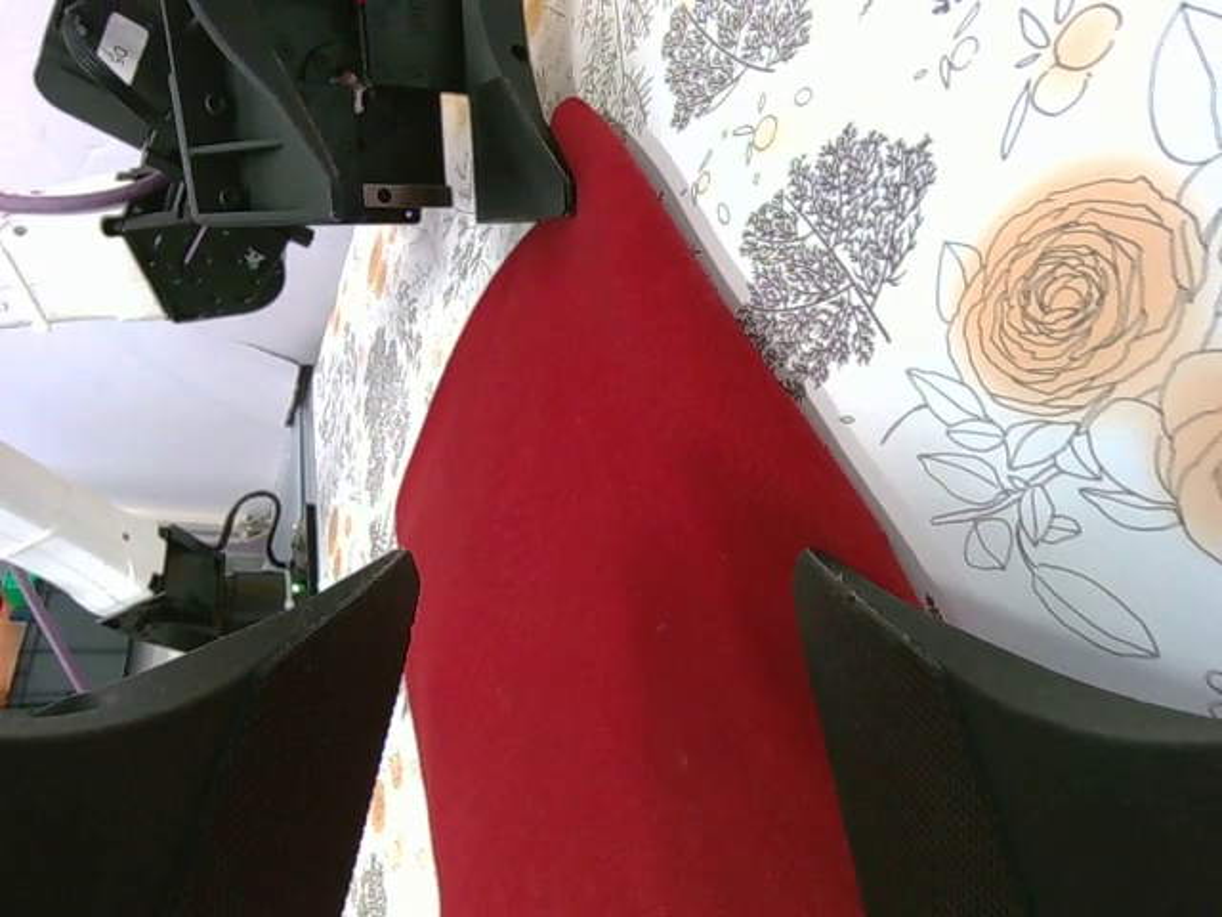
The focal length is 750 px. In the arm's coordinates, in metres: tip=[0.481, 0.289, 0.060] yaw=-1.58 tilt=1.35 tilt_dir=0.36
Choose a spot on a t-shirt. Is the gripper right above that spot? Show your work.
T-shirt: at (631, 575)
Where the gripper would land: (739, 576)
Gap right in the picture: about -0.039 m
Gap up in the picture: about 0.005 m
Picture right, in the arm's axes = (cos(yaw), sin(yaw)) = (cos(-1.58), sin(-1.58)) = (-0.009, -1.000)
Picture up, in the arm's axes = (-sin(yaw), cos(yaw)) = (1.000, -0.009)
Move = gap right * picture right + gap up * picture up = -0.039 * (-0.009, -1.000) + 0.005 * (1.000, -0.009) = (0.005, 0.039) m
New position = tip + move = (0.481, 0.289) + (0.005, 0.039) = (0.486, 0.328) m
Length of the move = sqrt(0.005^2 + 0.039^2) = 0.039 m
Lined up (within 0.02 m)? 0.039 >= 0.02, so no
